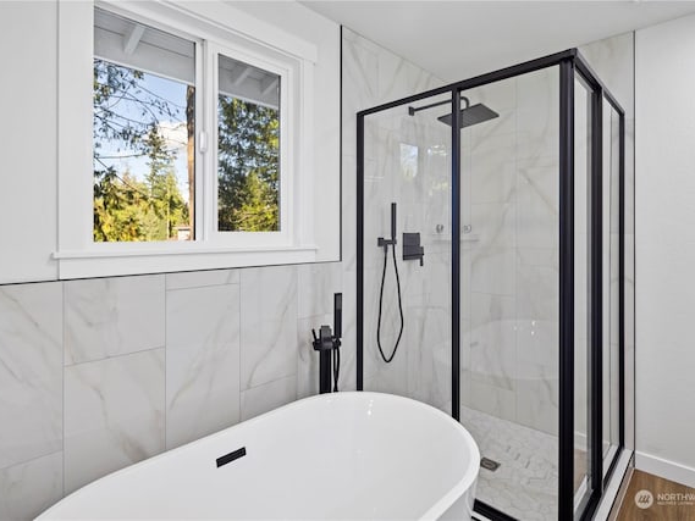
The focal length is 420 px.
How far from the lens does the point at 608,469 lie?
7.69 feet

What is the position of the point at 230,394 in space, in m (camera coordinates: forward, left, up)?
(1.85, 0.52, -0.59)

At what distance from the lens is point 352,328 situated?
2.46 m

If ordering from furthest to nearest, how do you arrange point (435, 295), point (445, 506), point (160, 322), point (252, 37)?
point (435, 295) → point (252, 37) → point (160, 322) → point (445, 506)

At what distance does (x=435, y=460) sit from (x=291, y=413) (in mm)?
619

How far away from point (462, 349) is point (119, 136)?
1802 mm

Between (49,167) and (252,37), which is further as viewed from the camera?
(252,37)

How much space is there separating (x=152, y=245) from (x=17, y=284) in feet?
1.55

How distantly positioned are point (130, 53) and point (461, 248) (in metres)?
1.67

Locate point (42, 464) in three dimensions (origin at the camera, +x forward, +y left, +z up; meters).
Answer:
(1.35, 1.00, -0.67)

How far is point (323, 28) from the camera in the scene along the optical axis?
229cm

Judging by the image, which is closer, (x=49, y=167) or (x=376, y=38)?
(x=49, y=167)

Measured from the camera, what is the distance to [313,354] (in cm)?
222

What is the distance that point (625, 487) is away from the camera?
7.91ft

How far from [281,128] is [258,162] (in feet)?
0.78

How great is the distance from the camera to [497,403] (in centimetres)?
202

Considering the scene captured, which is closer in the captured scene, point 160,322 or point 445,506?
point 445,506

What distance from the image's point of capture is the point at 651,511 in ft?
7.28

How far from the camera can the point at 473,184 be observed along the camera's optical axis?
2022mm

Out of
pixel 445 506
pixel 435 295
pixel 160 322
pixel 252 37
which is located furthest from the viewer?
pixel 435 295

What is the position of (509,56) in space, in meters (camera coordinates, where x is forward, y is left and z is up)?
(2.83, -1.07, 1.35)

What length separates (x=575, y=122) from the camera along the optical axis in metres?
1.76

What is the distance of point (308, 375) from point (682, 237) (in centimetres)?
222
